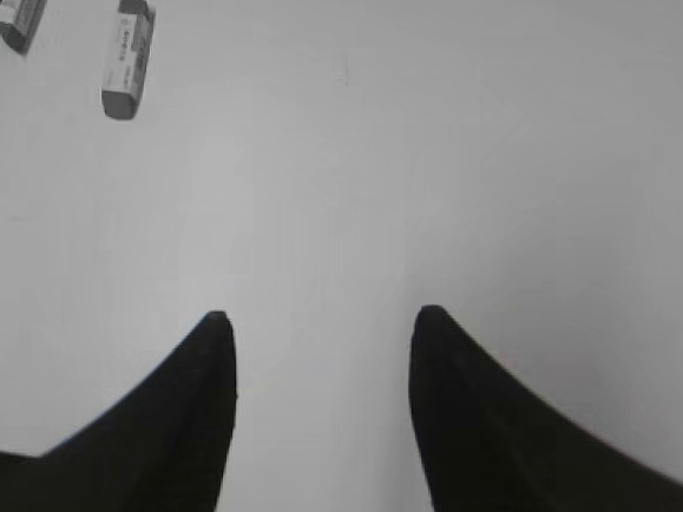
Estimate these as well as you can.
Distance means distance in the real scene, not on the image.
Q: Measure point <227, 384> to point <161, 263>, straight line.
A: The Euclidean distance from point <227, 384> to point <161, 263> measures 7.5in.
Q: For this image, determine the depth of point <161, 263>.
A: Point <161, 263> sits 11.3in from the camera.
Q: I'm trying to tell which is farther from the camera, point <227, 384> or point <551, 333>.
A: Of the two, point <227, 384> and point <551, 333>, the farther is point <551, 333>.
Q: What's the range from the camera to point <328, 452>?
A: Relative to the camera, point <328, 452> sits at a depth of 10.9in.
Q: For this image, determine the depth of point <315, 330>.
A: Point <315, 330> has a depth from the camera of 11.2in.
Q: what is distance of point <209, 273> to the camera
A: The camera sees point <209, 273> at a depth of 11.3in.
Q: distance from camera to point <444, 198>?
A: Point <444, 198> has a depth from the camera of 11.4in.
Q: In three-dimensional space, how far apart are point <551, 333> and point <209, 273>?
A: The distance from point <551, 333> to point <209, 273> is 6.6in.
